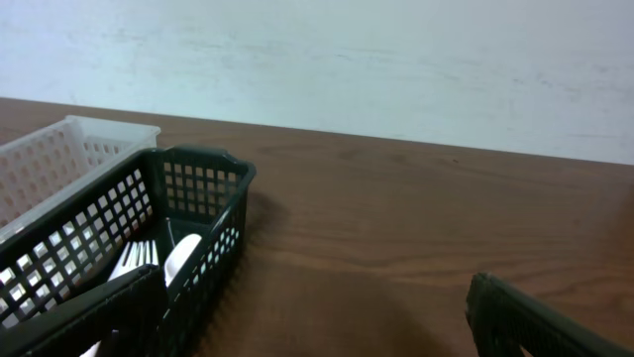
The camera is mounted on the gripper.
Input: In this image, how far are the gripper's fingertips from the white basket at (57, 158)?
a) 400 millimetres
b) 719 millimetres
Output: a)
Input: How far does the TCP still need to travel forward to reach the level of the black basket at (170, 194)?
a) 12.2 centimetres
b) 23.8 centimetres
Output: b)
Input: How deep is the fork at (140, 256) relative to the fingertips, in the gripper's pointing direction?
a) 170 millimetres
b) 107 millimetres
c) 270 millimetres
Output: a)
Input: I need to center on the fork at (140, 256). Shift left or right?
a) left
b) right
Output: a)
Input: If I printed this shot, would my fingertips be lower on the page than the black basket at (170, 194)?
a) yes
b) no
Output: a)
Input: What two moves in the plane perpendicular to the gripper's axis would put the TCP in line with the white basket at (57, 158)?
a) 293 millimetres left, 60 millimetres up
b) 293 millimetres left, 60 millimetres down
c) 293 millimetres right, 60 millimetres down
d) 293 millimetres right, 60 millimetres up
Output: b)
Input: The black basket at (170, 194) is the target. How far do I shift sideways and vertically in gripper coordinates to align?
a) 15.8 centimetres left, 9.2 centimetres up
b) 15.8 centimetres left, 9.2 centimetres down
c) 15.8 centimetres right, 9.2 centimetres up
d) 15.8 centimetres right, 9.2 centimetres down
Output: b)
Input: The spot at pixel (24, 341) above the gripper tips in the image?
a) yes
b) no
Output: b)
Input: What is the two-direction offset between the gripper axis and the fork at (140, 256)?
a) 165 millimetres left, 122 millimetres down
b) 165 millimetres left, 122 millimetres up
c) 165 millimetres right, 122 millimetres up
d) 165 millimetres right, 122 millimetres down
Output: a)
